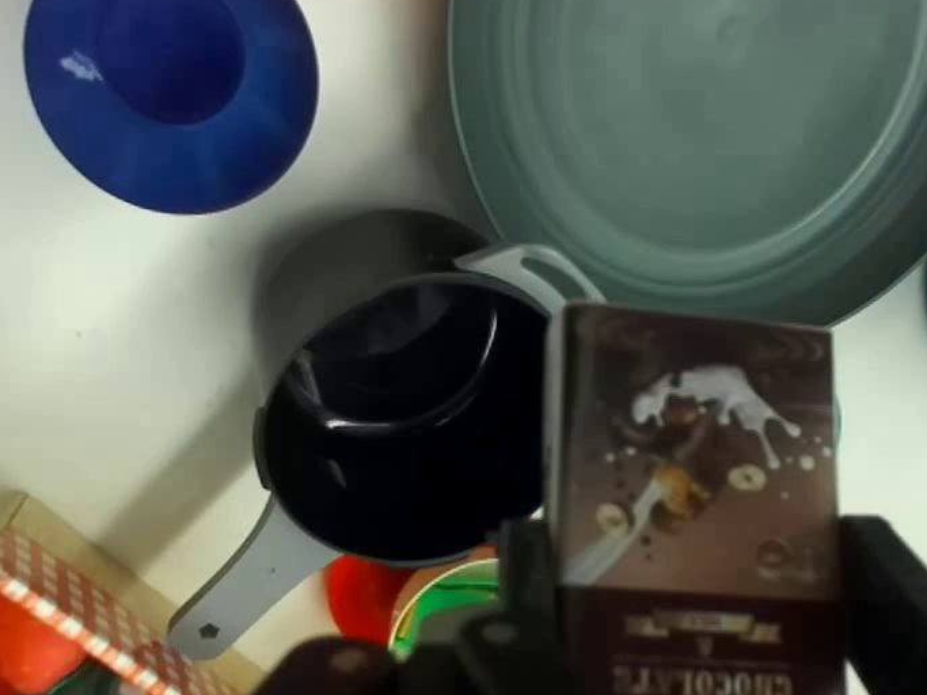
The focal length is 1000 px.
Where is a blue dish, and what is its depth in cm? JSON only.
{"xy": [168, 56], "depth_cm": 34.5}
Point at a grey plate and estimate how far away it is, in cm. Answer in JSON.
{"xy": [736, 117], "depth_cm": 41.8}
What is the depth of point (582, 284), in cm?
33.2
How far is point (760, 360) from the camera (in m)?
0.16
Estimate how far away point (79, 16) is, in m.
0.28
